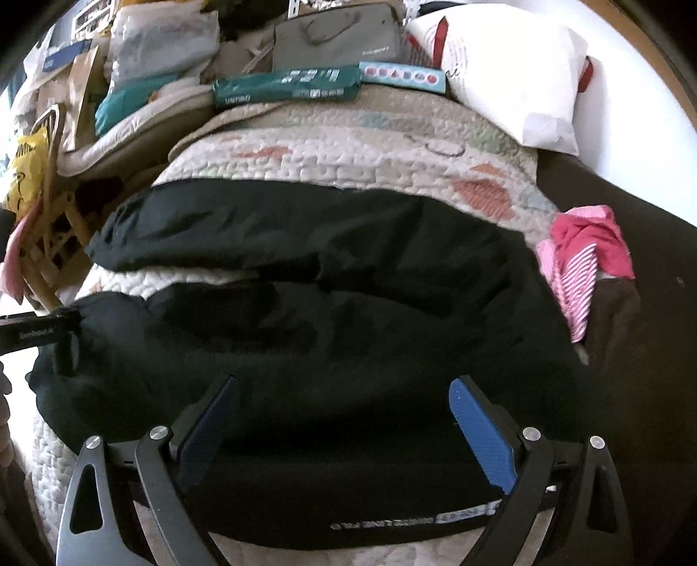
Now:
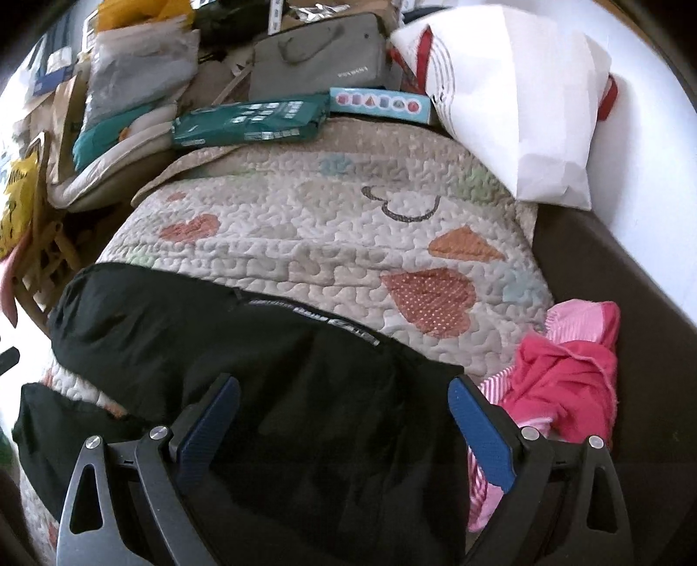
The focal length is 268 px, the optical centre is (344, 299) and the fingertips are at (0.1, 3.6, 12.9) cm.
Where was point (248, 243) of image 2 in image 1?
[335, 156]
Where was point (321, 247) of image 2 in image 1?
[399, 160]
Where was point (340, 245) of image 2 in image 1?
[413, 159]
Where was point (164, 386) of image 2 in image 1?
[285, 247]
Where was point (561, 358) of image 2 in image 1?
[585, 226]
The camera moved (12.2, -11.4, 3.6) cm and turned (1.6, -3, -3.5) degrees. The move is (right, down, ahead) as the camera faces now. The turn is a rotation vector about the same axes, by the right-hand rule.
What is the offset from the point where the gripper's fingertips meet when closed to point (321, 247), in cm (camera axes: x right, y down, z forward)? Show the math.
In image 1: (399, 160)
Lens distortion: too large to triangulate
Depth ≈ 27.2 cm
Right of the camera = (x - centre x) · depth / focal length = (321 - 344) · 27.2 / 268 = -2.3 cm
Down from the camera = (y - centre y) · depth / focal length = (247 - 299) · 27.2 / 268 = -5.3 cm
From the fingertips = (right, down, depth) - fingertips = (-2.3, -5.3, 27.2) - (0.1, 3.6, 12.9) = (-2.4, -8.9, 14.3) cm
Between the fingers? no
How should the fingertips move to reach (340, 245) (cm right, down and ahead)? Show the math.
In image 1: (413, 159)
Lens distortion: too large to triangulate
Depth ≈ 27.6 cm
Right of the camera = (x - centre x) · depth / focal length = (340 - 344) · 27.6 / 268 = -0.4 cm
Down from the camera = (y - centre y) · depth / focal length = (245 - 299) · 27.6 / 268 = -5.6 cm
From the fingertips = (right, down, depth) - fingertips = (-0.4, -5.6, 27.6) - (0.1, 3.6, 12.9) = (-0.5, -9.2, 14.7) cm
Between the fingers? no
